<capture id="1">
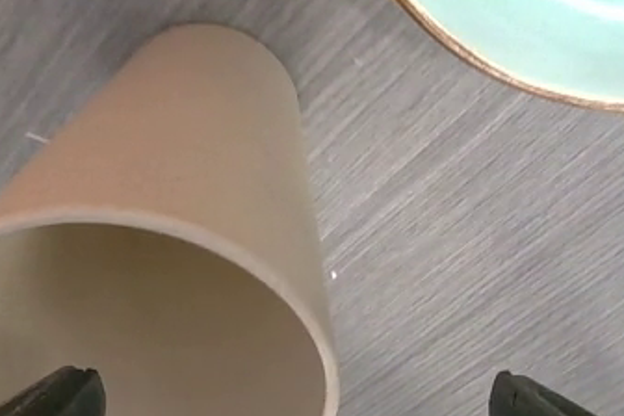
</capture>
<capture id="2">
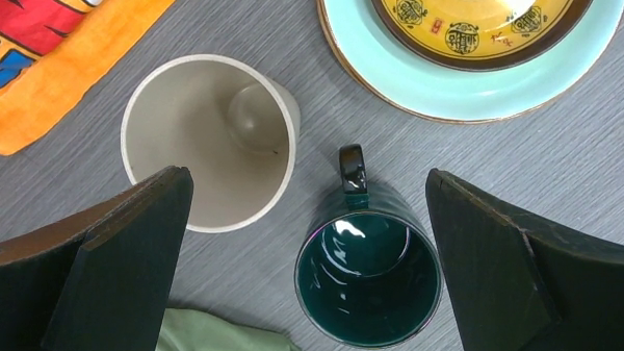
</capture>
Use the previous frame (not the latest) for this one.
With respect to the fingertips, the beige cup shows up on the left side of the frame.
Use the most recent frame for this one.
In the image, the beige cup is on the left.
